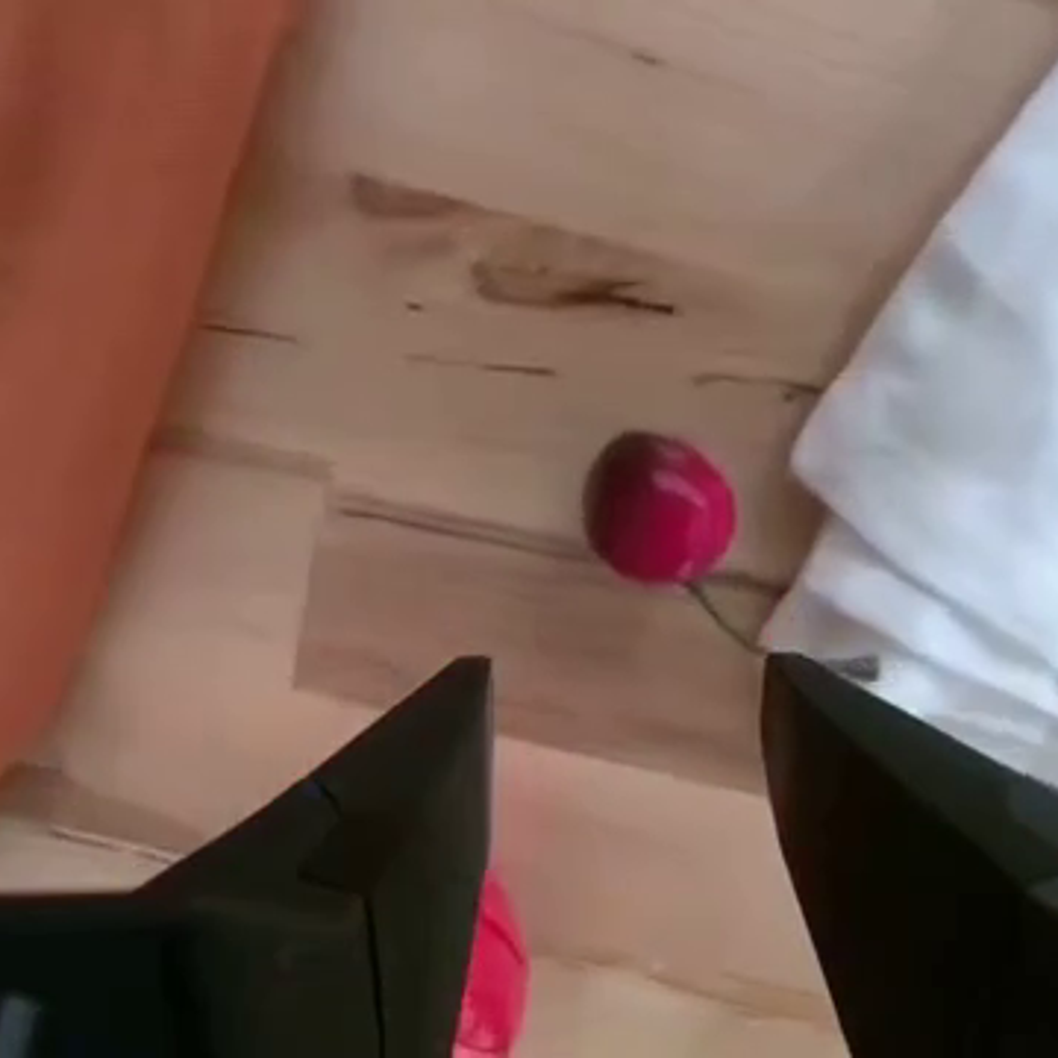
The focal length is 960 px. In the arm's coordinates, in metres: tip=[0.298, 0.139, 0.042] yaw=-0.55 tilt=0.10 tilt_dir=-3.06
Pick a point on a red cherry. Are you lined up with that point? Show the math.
Red cherry: at (659, 498)
Going straight down, the gripper lands at: (643, 567)
Error right in the picture ~ 0.002 m
Error up in the picture ~ 0.010 m
Picture right, in the arm's axes = (cos(yaw), sin(yaw)) = (cos(-0.55), sin(-0.55)) = (0.853, -0.523)
Picture up, in the arm's axes = (-sin(yaw), cos(yaw)) = (0.523, 0.853)
Move = error right * picture right + error up * picture up = 0.002 * (0.853, -0.523) + 0.010 * (0.523, 0.853) = (0.007, 0.007) m
Target = tip + move = (0.298, 0.139) + (0.007, 0.007) = (0.305, 0.146) m
Length of the move = sqrt(0.007**2 + 0.007**2) = 0.010 m
Lined up (within 0.02 m)? 0.010 < 0.02, so yes
